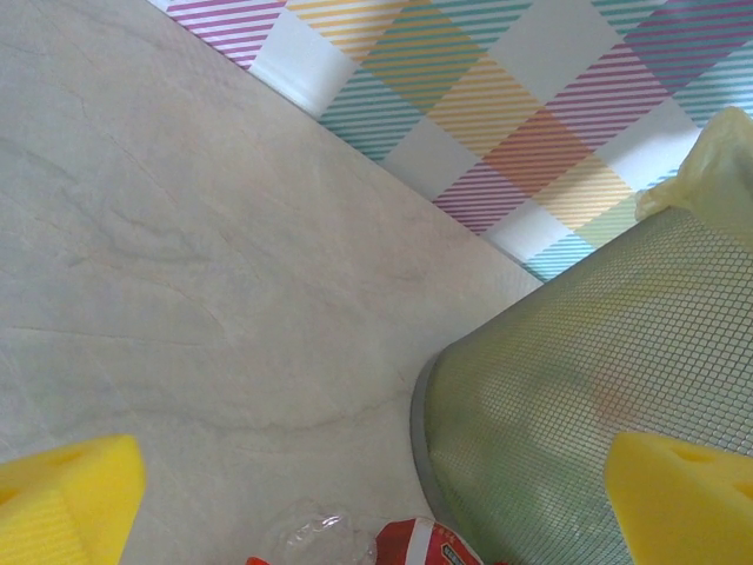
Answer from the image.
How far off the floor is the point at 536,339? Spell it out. Twelve centimetres
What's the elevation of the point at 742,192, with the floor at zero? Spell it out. Twenty-seven centimetres
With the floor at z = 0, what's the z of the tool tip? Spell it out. Twenty-one centimetres
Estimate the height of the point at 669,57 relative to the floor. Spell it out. Twenty-seven centimetres
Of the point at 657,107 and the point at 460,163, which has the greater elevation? The point at 657,107
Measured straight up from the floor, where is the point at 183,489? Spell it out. Zero centimetres
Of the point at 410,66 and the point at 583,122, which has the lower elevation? The point at 410,66
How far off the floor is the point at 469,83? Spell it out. Thirteen centimetres
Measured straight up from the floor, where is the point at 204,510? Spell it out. Zero centimetres
